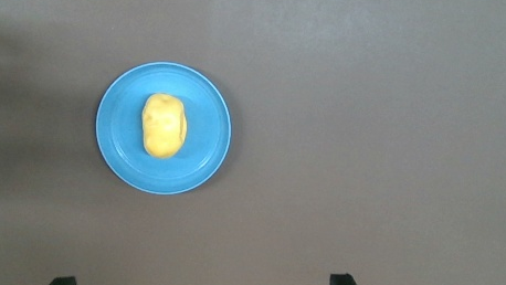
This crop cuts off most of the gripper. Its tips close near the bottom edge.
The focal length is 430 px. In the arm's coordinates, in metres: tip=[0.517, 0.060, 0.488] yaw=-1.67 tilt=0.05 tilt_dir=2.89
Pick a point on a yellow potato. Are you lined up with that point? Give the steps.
Yellow potato: pixel (165, 124)
Spot straight below the gripper: (224, 111)
Offset right in the picture ≈ -0.082 m
Offset up in the picture ≈ -0.010 m
Picture right, in the arm's axes = (cos(yaw), sin(yaw)) = (cos(-1.67), sin(-1.67)) = (-0.099, -0.995)
Picture up, in the arm's axes = (-sin(yaw), cos(yaw)) = (0.995, -0.099)
Move = offset right × picture right + offset up × picture up = -0.082 × (-0.099, -0.995) + (-0.010) × (0.995, -0.099) = (-0.002, 0.083) m
Goal = tip + move = (0.517, 0.060) + (-0.002, 0.083) = (0.515, 0.143) m
Distance to move = √((-0.002)² + 0.083²) = 0.083 m
Lined up (within 0.02 m)? 0.083 ≥ 0.02, so no
